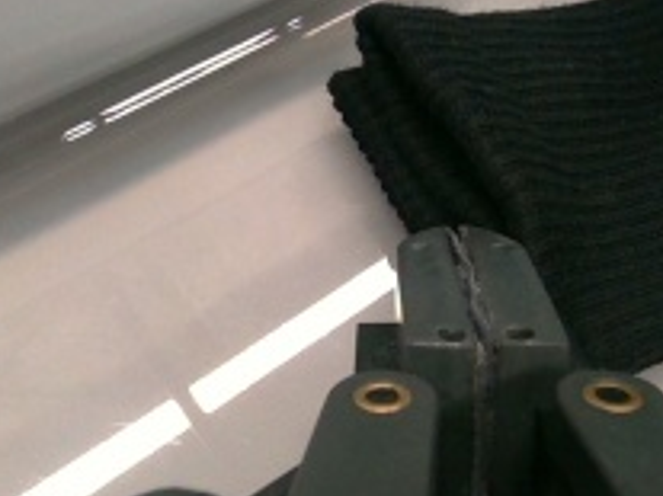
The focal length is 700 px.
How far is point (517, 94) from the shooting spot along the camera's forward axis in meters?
0.12

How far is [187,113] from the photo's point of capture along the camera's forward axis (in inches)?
5.59

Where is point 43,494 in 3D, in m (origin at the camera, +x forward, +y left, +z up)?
(0.108, 0.043, -0.037)

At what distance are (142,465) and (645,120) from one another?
0.11 meters

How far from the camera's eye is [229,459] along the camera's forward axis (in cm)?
11.2

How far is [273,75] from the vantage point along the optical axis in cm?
14.8

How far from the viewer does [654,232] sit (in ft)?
0.37

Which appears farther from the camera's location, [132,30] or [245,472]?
[132,30]

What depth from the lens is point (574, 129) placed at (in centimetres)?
12.1

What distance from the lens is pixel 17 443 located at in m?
0.11

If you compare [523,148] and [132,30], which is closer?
[523,148]

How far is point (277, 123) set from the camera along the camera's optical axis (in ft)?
0.47

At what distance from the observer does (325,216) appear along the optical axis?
0.13 metres

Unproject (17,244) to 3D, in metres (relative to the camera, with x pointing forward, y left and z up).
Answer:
(0.126, 0.055, 0.001)

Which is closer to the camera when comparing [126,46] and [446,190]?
[446,190]

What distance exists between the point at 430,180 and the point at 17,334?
2.87 inches

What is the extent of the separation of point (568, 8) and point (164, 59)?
8.2cm

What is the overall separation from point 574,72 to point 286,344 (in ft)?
0.24

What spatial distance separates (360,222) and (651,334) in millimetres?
56

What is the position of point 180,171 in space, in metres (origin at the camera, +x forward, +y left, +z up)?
(0.136, 0.029, 0.015)
